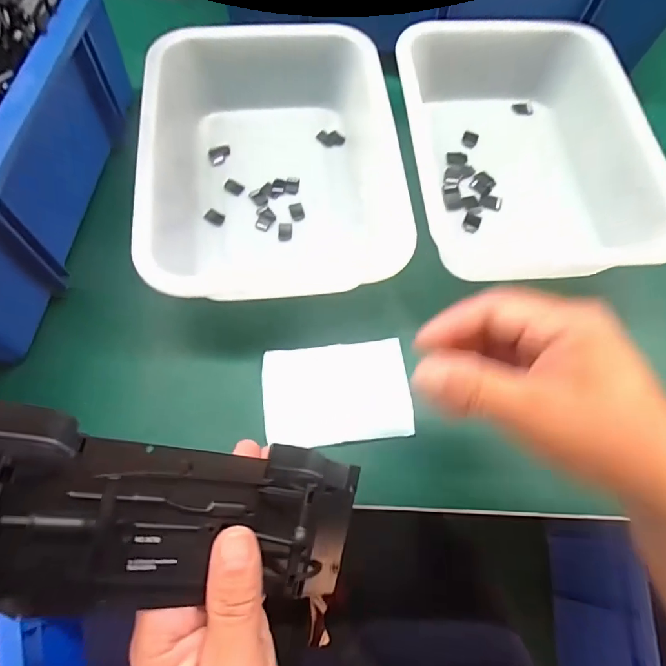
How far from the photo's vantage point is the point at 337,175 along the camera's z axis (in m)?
0.39

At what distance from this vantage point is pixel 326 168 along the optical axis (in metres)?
0.40

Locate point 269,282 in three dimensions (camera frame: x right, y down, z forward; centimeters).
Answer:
(-4.9, -3.8, 34.1)

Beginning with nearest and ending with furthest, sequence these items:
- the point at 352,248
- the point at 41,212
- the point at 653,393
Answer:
the point at 653,393, the point at 41,212, the point at 352,248

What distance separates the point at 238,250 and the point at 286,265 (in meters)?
0.04

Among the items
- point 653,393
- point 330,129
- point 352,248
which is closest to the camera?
point 653,393

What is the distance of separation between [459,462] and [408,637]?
0.757ft

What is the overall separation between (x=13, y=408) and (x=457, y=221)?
0.33m

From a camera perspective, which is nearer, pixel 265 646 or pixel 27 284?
pixel 265 646

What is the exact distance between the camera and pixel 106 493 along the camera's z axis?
176mm

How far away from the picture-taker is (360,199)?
0.38 m

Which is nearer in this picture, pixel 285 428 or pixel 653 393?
pixel 653 393

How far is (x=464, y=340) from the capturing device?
0.22 m

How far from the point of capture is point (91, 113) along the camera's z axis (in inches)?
13.55

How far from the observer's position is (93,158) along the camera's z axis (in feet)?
1.17

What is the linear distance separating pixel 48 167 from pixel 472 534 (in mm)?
483

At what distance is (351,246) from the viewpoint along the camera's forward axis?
0.36 meters

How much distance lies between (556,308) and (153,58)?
0.35m

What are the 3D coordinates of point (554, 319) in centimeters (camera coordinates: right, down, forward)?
(9.9, -0.6, 19.8)

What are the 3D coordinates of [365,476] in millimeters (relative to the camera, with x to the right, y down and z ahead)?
(22, 96, 299)

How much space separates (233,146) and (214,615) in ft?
1.17

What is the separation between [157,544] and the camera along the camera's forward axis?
191 mm

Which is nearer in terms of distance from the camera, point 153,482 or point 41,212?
point 153,482
